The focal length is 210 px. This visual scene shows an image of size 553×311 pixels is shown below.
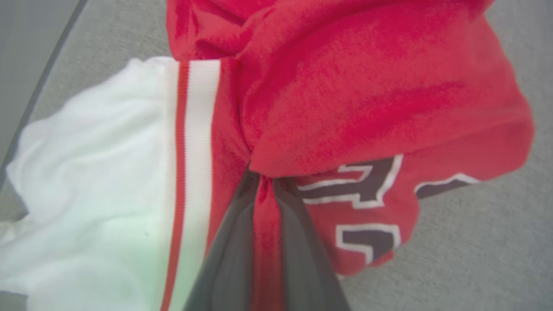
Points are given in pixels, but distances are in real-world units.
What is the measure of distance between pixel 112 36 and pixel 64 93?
4.9 cm

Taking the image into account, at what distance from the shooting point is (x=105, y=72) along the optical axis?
0.131 m

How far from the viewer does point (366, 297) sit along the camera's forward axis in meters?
0.114

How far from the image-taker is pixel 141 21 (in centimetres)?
13.4

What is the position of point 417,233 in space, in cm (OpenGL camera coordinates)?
(8.0, -4.6, -11.4)

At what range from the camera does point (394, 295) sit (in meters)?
0.113

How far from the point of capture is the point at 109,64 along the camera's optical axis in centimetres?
13.1

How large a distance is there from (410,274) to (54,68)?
0.254 meters

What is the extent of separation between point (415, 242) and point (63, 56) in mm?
247

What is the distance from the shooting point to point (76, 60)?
0.133 metres

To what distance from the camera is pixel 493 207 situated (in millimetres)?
115

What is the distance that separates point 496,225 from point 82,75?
0.268m

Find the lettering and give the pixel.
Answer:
(358, 190)

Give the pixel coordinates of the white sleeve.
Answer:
[95,172]

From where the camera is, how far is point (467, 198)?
0.378ft

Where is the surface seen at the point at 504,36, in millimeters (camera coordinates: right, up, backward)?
(148, 73, -125)
